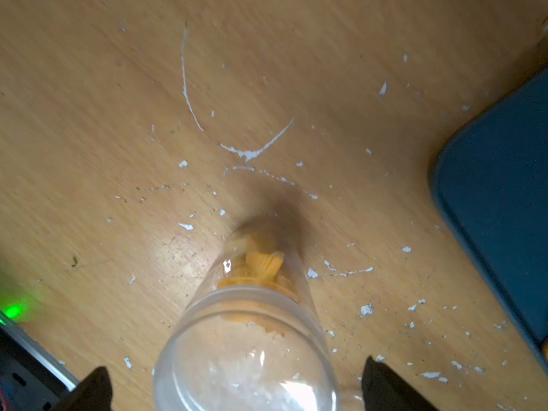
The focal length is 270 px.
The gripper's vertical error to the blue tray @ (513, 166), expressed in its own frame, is 0.042 m up.
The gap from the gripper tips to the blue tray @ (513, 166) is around 0.216 m.
